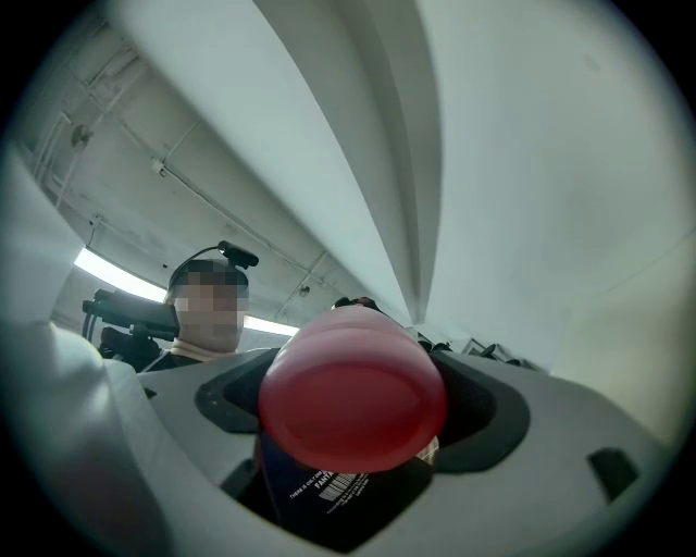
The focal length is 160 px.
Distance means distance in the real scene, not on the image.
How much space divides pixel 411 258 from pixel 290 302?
2.478 meters

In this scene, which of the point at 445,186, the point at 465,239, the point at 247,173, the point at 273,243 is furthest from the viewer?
the point at 273,243

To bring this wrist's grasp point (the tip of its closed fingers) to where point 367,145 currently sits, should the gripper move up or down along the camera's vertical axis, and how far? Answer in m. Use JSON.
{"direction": "up", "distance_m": 0.373}

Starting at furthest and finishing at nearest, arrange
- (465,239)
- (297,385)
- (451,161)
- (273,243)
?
(273,243)
(465,239)
(451,161)
(297,385)

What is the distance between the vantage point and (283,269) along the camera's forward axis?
2.530 m

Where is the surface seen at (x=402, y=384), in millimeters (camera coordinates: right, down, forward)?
(22, 49, 63)

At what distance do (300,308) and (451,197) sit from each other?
10.411 feet

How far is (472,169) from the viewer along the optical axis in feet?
0.953

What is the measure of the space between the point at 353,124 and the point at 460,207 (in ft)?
1.194

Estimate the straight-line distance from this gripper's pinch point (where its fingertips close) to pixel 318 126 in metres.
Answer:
0.414

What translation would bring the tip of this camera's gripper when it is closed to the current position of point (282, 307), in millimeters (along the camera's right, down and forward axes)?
(-1261, 551, 2704)

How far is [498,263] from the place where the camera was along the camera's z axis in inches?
18.02

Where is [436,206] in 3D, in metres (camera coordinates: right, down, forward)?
(0.278, -0.224, 0.486)

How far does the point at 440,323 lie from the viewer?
6.698 ft

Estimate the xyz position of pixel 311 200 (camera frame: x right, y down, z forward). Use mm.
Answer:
(-213, -385, 807)

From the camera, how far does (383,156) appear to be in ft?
1.327

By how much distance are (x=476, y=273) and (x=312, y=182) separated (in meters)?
0.776

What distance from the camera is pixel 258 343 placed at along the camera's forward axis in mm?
3152

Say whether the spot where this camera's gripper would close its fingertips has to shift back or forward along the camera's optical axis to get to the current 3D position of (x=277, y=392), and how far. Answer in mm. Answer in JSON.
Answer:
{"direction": "back", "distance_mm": 45}

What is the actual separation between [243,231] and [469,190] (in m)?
2.244

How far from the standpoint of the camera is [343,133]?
0.288 metres

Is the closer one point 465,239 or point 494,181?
point 494,181

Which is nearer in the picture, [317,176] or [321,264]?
[317,176]

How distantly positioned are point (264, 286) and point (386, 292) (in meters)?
1.886

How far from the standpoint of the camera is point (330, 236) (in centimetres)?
132.5

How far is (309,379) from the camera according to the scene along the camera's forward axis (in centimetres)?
6.2

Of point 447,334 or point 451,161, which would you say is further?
point 447,334
